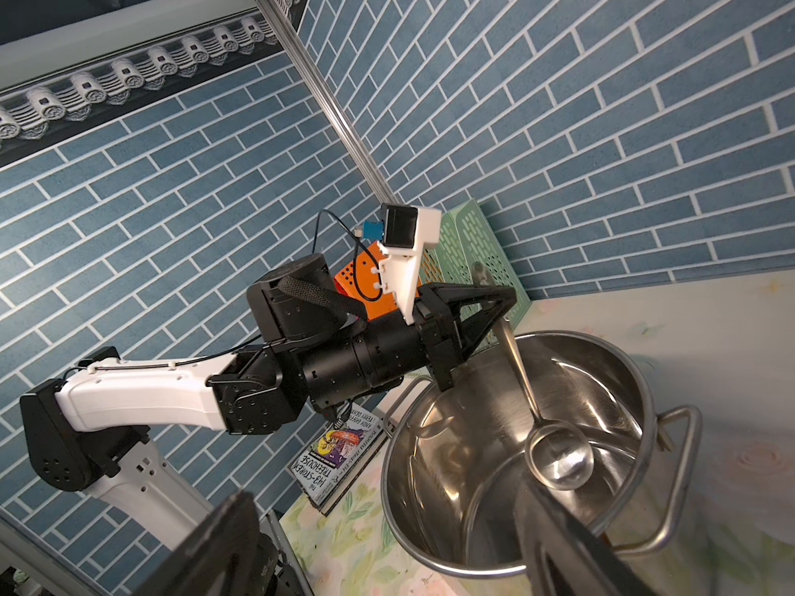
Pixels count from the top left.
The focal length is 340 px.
Input: Need to know: does aligning with the pot located at <416, 495> require a leftward move of the jaws? (yes/no)
Output: No
Input: Forward gap along the tool axis between gripper tips and the pot located at <416, 495>, in cm? Round it.
Output: 18
